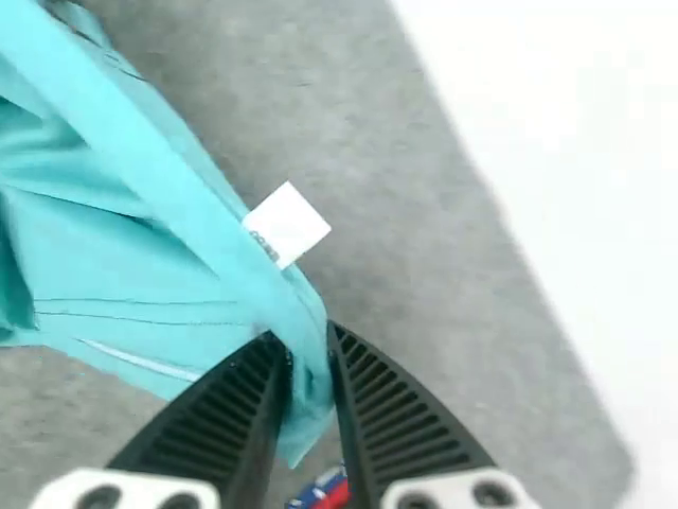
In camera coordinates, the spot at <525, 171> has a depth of 0.454 metres.
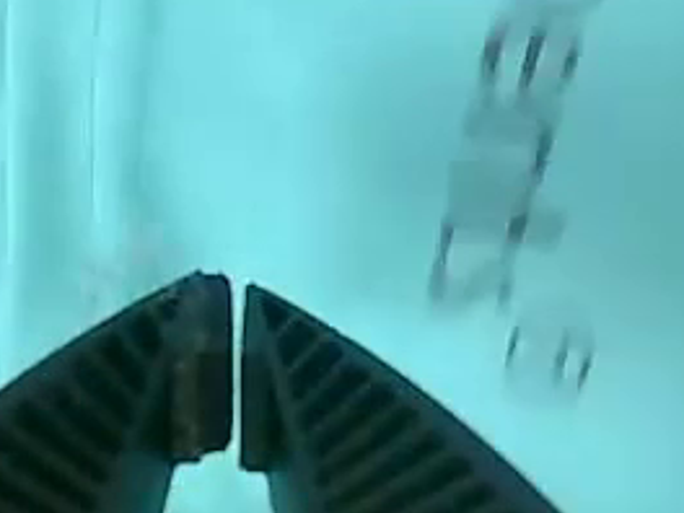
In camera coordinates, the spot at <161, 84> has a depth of 0.164 metres.
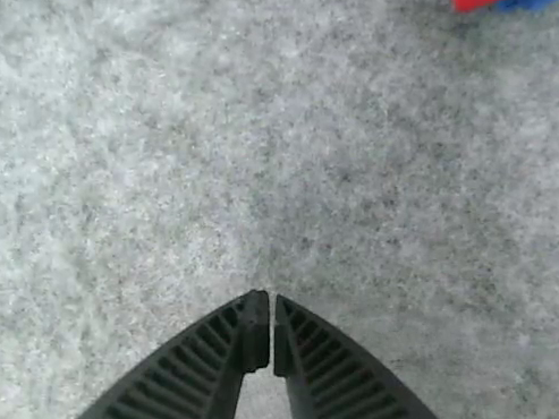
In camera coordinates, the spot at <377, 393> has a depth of 0.092 metres.
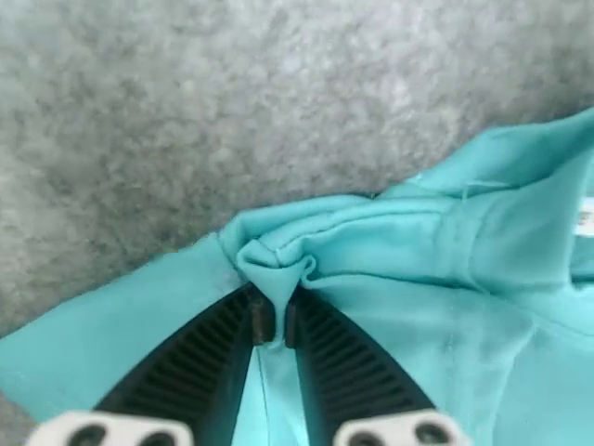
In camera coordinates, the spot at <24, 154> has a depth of 0.123 metres.
